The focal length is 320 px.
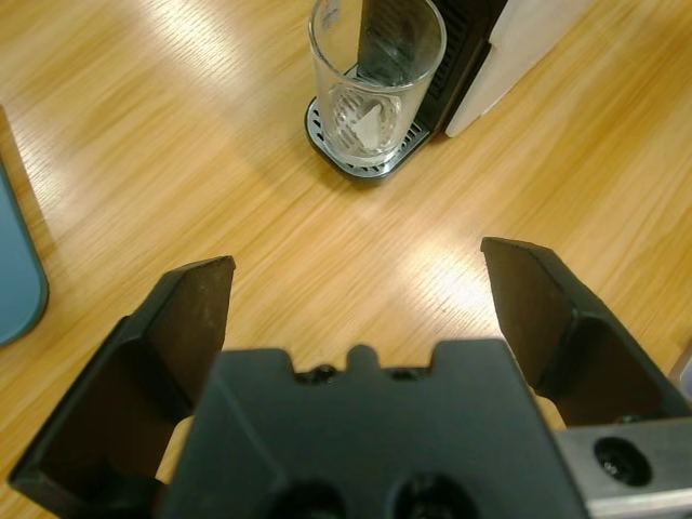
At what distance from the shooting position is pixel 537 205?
11.03 inches

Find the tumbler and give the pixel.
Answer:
[377, 82]

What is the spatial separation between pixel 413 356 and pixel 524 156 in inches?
8.05

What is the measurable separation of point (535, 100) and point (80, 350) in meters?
0.433

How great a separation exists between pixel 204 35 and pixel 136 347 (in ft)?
1.057

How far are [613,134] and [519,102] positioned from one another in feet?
0.316

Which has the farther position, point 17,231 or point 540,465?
point 17,231

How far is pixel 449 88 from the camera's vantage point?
213mm

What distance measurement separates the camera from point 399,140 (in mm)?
229

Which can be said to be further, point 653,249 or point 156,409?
point 653,249

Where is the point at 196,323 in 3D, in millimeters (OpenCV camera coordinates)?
(-46, 13, 95)

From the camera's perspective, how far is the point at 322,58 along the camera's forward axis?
0.160 m

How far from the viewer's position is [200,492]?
0.136ft

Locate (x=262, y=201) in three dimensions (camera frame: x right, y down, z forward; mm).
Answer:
(-74, -64, 260)

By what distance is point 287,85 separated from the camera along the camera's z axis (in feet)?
0.915

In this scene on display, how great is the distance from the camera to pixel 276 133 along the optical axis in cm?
27.1

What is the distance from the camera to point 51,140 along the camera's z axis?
0.835 ft

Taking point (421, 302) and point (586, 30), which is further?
point (586, 30)
